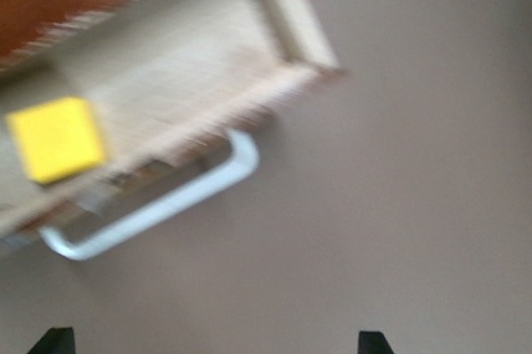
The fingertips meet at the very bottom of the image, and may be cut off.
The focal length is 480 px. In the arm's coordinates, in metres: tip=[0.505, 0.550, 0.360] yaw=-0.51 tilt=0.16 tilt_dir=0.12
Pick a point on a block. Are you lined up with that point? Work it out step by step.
Block: pixel (55, 138)
Going straight down, the gripper lands at: (197, 216)
Offset right in the image ≈ -0.098 m
Offset up in the image ≈ 0.077 m
Image right, in the arm's axes = (cos(yaw), sin(yaw)) = (cos(-0.51), sin(-0.51)) = (0.873, -0.488)
Image up, in the arm's axes = (-sin(yaw), cos(yaw)) = (0.488, 0.873)
Move = offset right × image right + offset up × image up = -0.098 × (0.873, -0.488) + 0.077 × (0.488, 0.873) = (-0.048, 0.115) m
Target = tip + move = (0.505, 0.550) + (-0.048, 0.115) = (0.457, 0.665) m
Length of the move = √((-0.048)² + 0.115²) = 0.125 m
Lined up (within 0.02 m)? 0.125 ≥ 0.02, so no
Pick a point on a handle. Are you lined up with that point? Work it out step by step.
Handle: pixel (163, 206)
Going straight down, the gripper lands at: (197, 216)
Offset right in the image ≈ -0.029 m
Offset up in the image ≈ 0.026 m
Image right, in the arm's axes = (cos(yaw), sin(yaw)) = (cos(-0.51), sin(-0.51)) = (0.873, -0.488)
Image up, in the arm's axes = (-sin(yaw), cos(yaw)) = (0.488, 0.873)
Move = offset right × image right + offset up × image up = -0.029 × (0.873, -0.488) + 0.026 × (0.488, 0.873) = (-0.013, 0.037) m
Target = tip + move = (0.505, 0.550) + (-0.013, 0.037) = (0.492, 0.587) m
Length of the move = √((-0.013)² + 0.037²) = 0.039 m
Lined up (within 0.02 m)? 0.039 ≥ 0.02, so no
